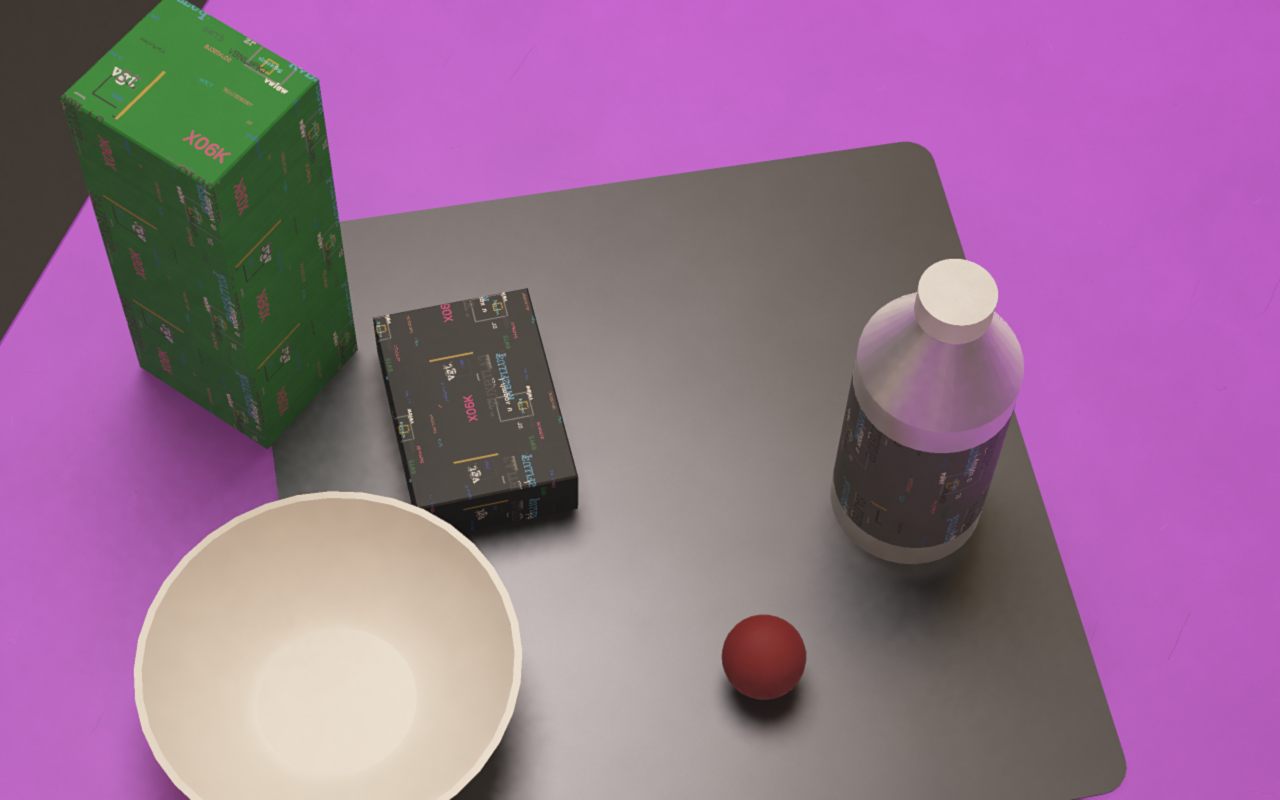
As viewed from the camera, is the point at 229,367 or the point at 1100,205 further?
the point at 1100,205

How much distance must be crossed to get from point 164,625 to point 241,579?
4.1 centimetres

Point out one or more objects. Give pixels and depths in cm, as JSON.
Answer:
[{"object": "bottle", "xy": [926, 417], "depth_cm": 91.1}]

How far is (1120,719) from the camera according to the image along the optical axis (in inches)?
38.40

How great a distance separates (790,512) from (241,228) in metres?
0.27

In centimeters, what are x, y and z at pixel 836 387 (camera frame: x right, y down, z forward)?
(8.7, -0.6, 105.3)

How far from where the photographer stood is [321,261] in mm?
976

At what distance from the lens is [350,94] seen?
1132 millimetres

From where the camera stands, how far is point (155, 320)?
3.265 feet

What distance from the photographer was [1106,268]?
3.581 feet

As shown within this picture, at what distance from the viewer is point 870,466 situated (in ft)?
3.14

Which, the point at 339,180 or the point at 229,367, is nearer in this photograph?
the point at 229,367

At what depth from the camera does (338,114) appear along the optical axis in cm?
112.6

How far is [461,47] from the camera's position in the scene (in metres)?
1.15

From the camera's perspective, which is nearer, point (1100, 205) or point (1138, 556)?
point (1138, 556)

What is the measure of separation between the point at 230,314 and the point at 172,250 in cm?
3.4

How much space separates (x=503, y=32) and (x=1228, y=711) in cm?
47.1

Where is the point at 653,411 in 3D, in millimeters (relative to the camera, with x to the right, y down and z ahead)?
(6, 5, 1045)
